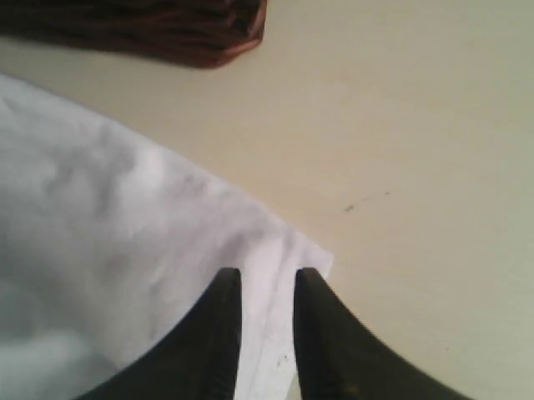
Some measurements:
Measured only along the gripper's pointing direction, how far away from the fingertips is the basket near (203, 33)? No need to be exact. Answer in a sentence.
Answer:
For the fingertips to be even with the basket near (203, 33), the arm must advance 9 centimetres.
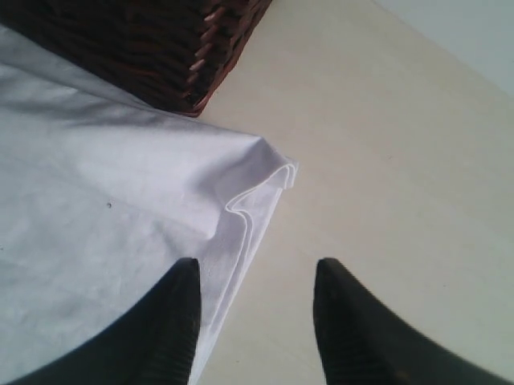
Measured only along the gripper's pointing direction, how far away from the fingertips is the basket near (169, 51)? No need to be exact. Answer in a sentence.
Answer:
For the fingertips to be even with the basket near (169, 51), the arm must advance 14 centimetres.
